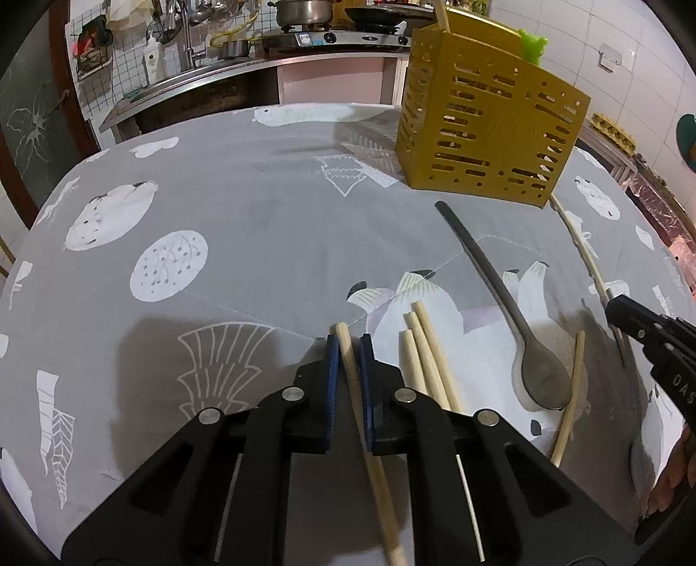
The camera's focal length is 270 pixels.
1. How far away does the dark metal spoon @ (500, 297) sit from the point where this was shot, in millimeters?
145 mm
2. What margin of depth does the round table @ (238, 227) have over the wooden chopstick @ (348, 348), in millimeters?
45 mm
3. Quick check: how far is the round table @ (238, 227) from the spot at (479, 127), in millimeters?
188 mm
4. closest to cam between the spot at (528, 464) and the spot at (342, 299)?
the spot at (528, 464)
